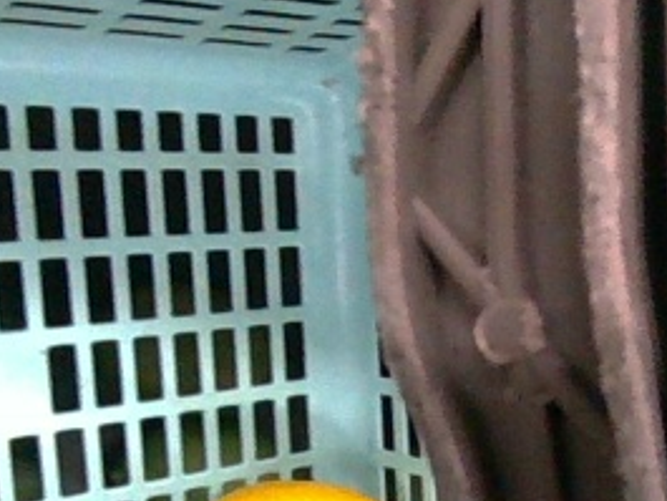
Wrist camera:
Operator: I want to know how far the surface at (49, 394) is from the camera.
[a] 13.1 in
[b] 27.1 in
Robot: [a]
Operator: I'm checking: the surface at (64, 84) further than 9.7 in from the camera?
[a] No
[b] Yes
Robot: [b]
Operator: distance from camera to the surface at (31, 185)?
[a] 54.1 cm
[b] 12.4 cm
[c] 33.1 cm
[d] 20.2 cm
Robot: [c]
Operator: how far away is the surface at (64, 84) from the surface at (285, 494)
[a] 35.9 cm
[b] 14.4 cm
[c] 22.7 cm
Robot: [b]
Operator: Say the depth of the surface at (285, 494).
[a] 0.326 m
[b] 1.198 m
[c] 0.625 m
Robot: [a]
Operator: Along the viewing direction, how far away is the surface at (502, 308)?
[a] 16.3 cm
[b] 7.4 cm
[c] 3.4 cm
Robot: [b]
